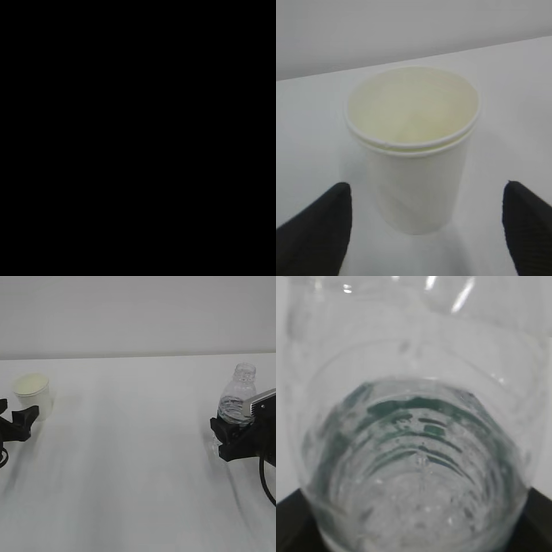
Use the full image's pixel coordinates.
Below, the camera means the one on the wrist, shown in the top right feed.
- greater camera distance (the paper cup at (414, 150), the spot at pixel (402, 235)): spot at pixel (402, 235)
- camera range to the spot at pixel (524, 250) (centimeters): 10
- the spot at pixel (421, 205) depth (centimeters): 15
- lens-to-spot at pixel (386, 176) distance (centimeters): 13
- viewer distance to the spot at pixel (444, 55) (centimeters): 37
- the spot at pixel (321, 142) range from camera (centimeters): 24
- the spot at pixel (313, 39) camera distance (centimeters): 34
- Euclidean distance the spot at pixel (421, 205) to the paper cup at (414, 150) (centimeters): 4
